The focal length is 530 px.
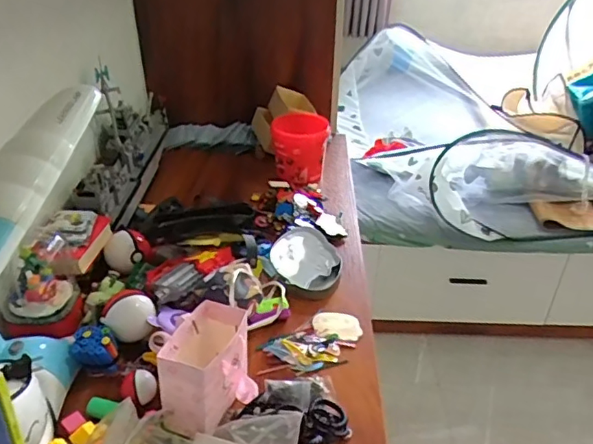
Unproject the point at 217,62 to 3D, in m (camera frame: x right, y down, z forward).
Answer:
(-0.204, -0.410, 1.373)

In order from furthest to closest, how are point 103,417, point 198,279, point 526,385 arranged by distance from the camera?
1. point 526,385
2. point 198,279
3. point 103,417

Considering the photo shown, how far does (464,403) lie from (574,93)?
1164 millimetres

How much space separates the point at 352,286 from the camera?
3.088 ft

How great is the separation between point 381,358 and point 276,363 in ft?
3.78

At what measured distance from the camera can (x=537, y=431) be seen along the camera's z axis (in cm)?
208.7

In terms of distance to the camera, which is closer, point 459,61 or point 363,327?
point 363,327

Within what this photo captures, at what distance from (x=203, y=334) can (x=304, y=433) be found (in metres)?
0.19

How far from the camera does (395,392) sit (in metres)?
1.90

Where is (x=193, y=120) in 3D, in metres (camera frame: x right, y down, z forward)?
(-0.294, -0.290, 1.532)

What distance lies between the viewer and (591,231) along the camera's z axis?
1620mm

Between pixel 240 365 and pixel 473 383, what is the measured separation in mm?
1419

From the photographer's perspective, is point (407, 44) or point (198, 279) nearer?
point (198, 279)

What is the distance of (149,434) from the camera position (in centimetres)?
61.9

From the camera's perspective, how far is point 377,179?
186.6cm

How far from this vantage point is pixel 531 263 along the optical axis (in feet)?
5.49

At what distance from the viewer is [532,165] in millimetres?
1635

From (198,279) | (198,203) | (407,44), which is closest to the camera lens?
(198,279)

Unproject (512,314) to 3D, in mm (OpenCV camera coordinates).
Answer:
(735, 314, 1819)

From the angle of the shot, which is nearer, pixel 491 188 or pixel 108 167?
pixel 108 167

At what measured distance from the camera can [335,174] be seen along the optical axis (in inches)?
52.55

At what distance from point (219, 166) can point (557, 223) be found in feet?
3.45

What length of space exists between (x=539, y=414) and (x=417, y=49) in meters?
1.62
